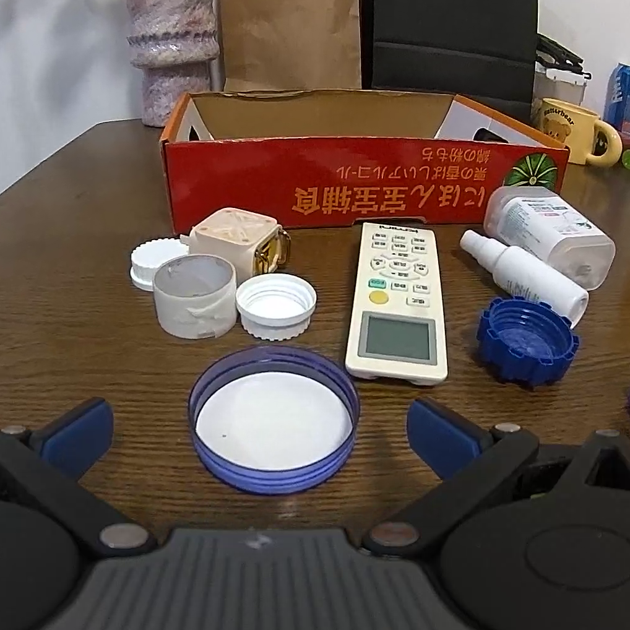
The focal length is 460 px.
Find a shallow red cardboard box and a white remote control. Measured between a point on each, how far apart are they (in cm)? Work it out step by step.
Shallow red cardboard box: pixel (323, 158), depth ≈ 30.9 cm
White remote control: pixel (395, 322), depth ≈ 22.0 cm
Offset in the image plane ≈ 10.9 cm
Depth offset = 30.9 - 22.0 = 8.9 cm
Straight-line distance = √(offset in the image plane² + depth offset²) = √(10.9² + 8.9²) = 14.1 cm
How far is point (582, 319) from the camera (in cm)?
24.1
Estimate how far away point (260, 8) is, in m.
0.596
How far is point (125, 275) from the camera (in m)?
0.294
